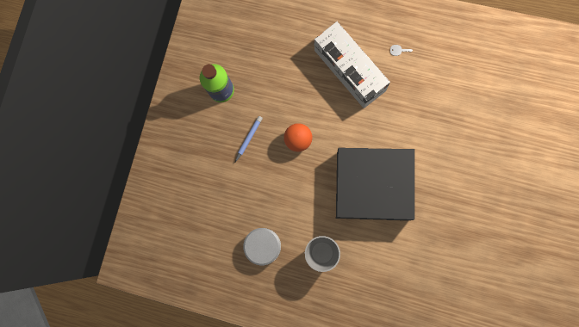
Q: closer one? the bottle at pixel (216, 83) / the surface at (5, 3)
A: It looks like the bottle at pixel (216, 83) is nearer.
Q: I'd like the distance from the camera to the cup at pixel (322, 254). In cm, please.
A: Estimated at 112.4 cm.
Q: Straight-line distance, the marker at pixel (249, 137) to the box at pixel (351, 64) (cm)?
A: That's roughly 29.1 cm.
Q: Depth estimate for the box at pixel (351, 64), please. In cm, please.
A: 111.7 cm from the camera.
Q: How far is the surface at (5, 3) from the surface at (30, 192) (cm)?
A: Somewhere around 153.8 cm.
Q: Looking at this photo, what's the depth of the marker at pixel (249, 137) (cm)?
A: It's about 116.7 cm away.
